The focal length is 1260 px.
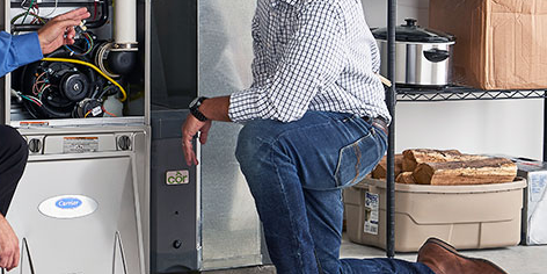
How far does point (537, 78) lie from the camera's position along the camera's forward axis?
4.89 metres

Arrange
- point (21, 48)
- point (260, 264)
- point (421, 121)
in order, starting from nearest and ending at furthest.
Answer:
point (21, 48) → point (260, 264) → point (421, 121)

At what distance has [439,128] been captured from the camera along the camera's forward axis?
5.34 metres

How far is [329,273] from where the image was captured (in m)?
3.85

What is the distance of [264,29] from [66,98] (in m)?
0.64

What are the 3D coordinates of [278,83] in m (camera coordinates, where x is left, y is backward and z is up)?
(-0.01, -3.54, 0.15)

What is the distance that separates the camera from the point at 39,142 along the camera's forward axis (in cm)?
375

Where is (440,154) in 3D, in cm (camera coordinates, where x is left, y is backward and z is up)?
(-65, -496, -7)

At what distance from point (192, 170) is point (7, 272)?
687 millimetres

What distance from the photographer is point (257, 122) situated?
3.62 meters

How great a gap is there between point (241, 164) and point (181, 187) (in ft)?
1.48

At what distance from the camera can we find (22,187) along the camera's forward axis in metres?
3.73

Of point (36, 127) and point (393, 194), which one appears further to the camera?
point (393, 194)

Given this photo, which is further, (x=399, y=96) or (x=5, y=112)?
(x=399, y=96)

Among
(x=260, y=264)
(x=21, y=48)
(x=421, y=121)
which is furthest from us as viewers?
(x=421, y=121)

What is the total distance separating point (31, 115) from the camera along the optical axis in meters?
3.84

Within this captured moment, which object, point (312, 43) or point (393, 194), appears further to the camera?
point (393, 194)

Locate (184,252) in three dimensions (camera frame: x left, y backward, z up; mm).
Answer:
(288, -4101, -374)

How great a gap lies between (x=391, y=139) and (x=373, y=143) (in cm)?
96

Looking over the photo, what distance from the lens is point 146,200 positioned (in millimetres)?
3922

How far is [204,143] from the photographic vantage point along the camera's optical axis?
388cm

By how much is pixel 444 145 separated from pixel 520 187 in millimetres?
541

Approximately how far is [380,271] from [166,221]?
700 millimetres
